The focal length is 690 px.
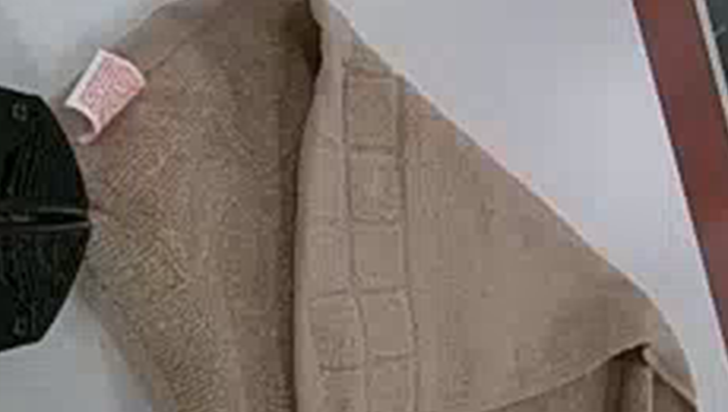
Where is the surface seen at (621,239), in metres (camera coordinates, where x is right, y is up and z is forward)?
(0.167, -0.022, 0.457)

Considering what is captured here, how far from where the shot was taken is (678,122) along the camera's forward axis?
2.533 meters

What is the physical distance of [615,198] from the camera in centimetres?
45.7

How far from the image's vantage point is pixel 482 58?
0.376 meters

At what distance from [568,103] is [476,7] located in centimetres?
9.3

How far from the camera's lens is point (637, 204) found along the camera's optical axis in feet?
1.562

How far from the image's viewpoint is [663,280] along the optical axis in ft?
1.613

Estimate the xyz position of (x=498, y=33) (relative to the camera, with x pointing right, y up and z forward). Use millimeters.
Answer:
(74, 96, 389)

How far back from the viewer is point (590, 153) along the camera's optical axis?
0.441 meters

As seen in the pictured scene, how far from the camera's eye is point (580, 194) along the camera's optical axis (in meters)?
0.429

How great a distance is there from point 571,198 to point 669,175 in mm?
130

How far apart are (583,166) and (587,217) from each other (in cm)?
3.1

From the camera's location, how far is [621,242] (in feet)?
1.498
